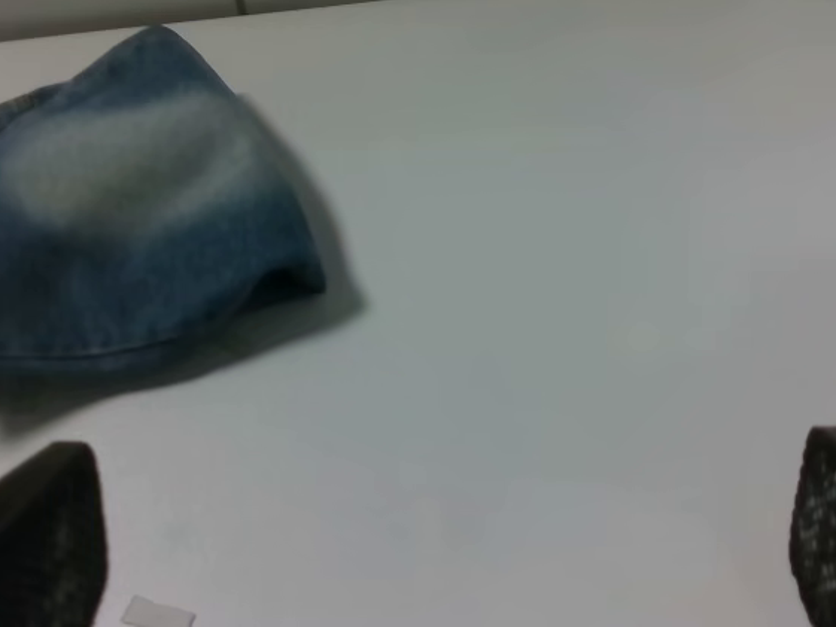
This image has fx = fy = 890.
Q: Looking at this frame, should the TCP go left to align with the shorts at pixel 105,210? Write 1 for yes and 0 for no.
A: 1
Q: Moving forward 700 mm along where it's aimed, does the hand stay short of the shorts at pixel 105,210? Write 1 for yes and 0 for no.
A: 0
